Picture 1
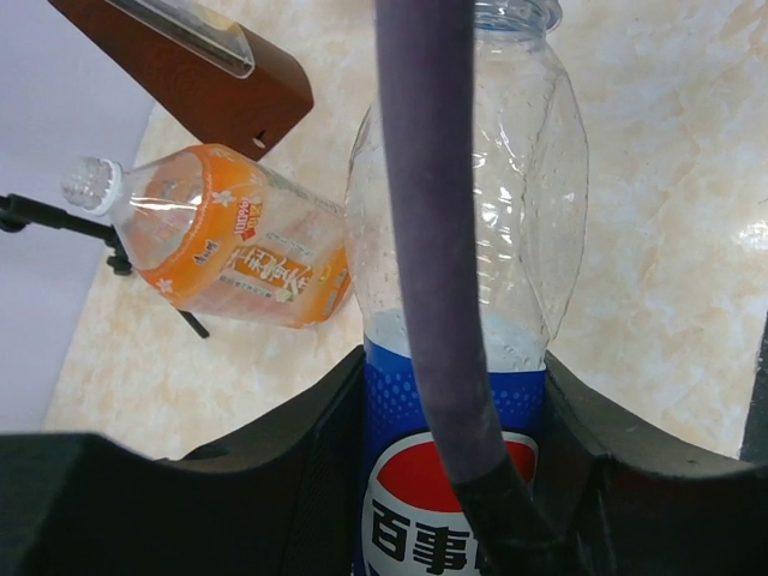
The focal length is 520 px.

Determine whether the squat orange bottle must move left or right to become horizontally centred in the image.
right
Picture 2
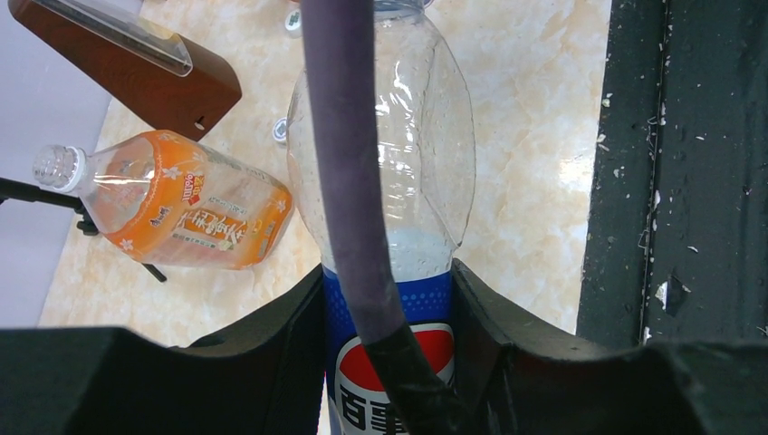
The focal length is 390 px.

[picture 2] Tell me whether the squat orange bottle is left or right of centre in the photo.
left
